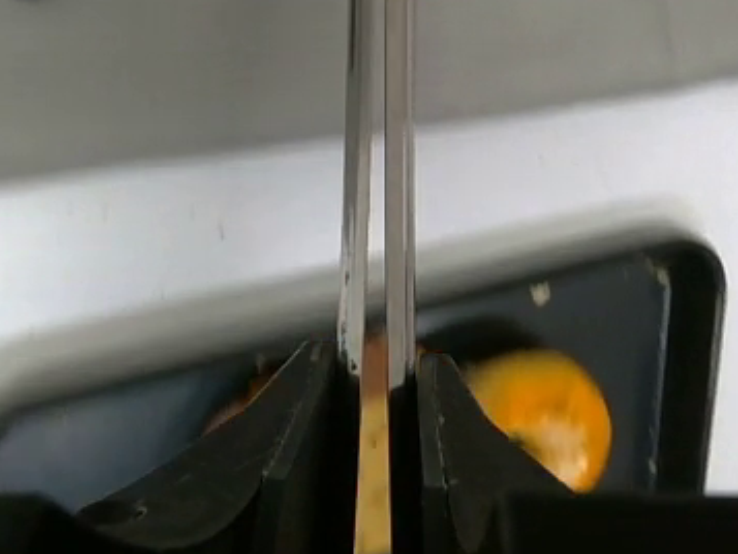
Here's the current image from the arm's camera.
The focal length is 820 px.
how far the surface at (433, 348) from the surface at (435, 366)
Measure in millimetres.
214 millimetres
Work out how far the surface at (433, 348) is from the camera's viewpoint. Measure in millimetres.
344 millimetres
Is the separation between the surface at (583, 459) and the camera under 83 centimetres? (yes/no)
Yes
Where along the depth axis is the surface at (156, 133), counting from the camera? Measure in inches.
10 inches
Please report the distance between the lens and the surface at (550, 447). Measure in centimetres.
34 centimetres
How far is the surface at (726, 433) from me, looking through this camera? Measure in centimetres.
46 centimetres
